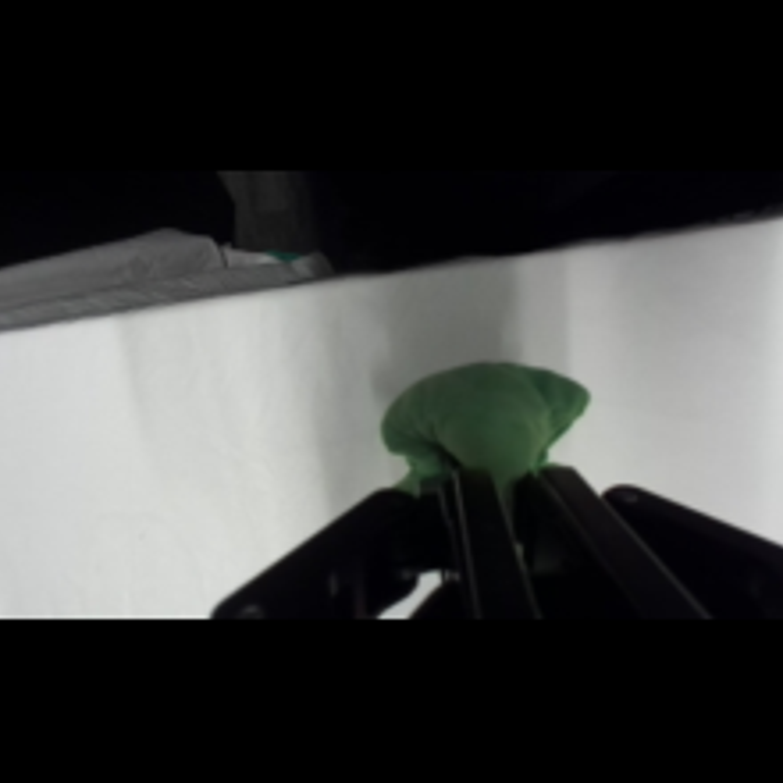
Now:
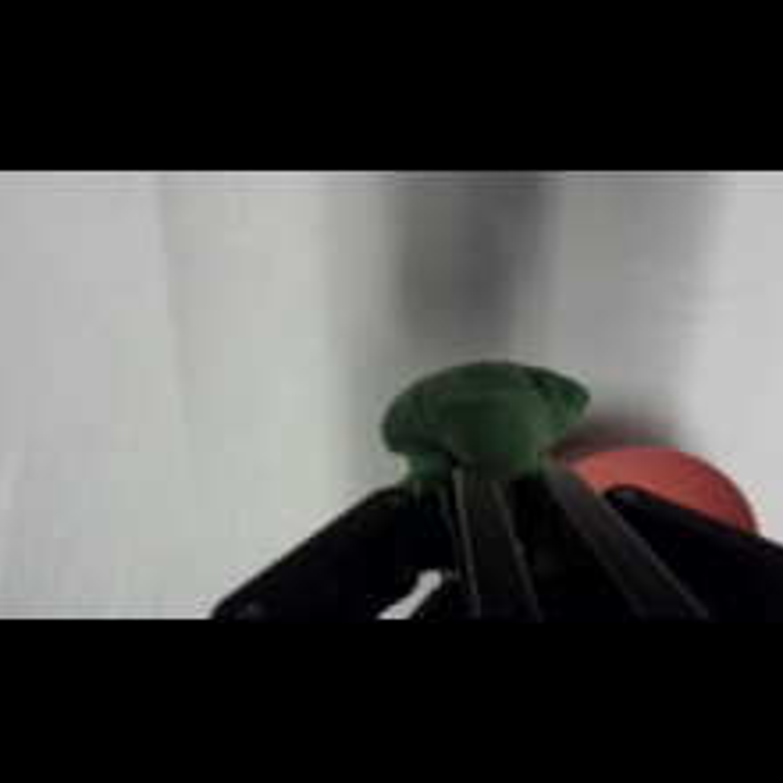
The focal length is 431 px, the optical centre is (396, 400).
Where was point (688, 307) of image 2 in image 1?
out of view
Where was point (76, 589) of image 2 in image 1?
out of view
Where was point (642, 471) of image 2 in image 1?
out of view
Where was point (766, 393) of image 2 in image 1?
out of view
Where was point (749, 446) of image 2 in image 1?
out of view
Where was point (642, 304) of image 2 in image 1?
out of view
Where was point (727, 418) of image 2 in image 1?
out of view
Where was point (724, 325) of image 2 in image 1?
out of view
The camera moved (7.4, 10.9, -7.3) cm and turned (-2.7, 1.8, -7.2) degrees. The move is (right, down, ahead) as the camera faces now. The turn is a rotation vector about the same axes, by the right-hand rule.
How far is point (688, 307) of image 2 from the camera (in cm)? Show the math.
Same point in image 1: out of view, so can't triangulate
Estimated depth: about 31.4 cm
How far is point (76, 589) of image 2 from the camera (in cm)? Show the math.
Same point in image 1: out of view, so can't triangulate
Estimated depth: about 39.6 cm
